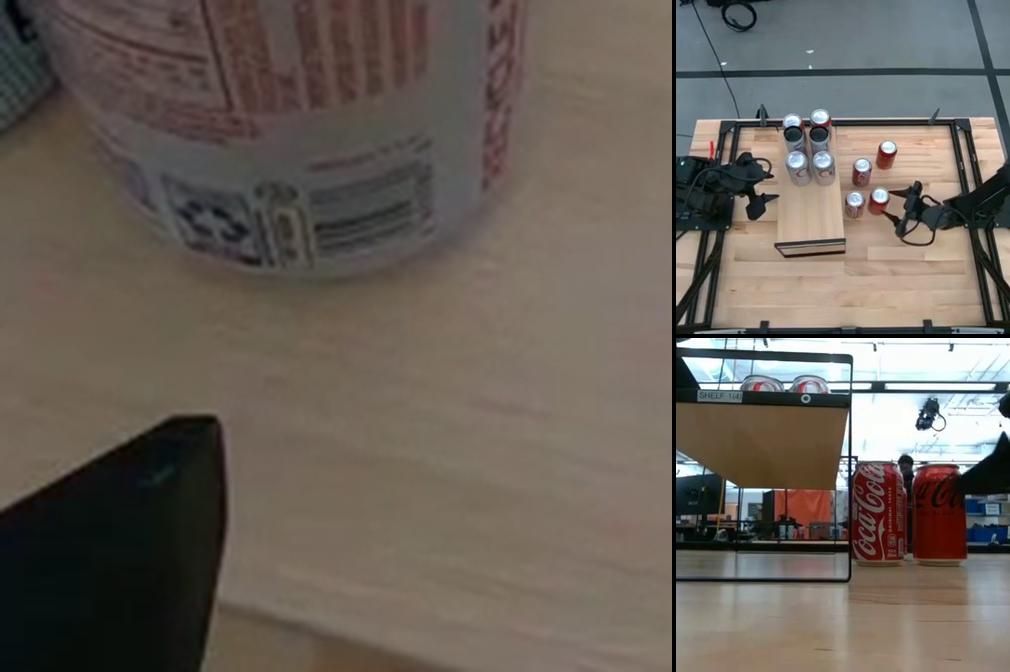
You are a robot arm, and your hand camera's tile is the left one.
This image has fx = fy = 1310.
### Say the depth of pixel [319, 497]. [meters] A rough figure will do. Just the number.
0.18

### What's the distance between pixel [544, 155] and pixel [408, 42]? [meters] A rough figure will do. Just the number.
0.07

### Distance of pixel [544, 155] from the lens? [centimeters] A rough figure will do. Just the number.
20

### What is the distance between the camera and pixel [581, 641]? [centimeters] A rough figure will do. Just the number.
17

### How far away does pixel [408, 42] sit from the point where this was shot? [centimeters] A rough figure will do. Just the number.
14

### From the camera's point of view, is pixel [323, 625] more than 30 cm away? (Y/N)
N

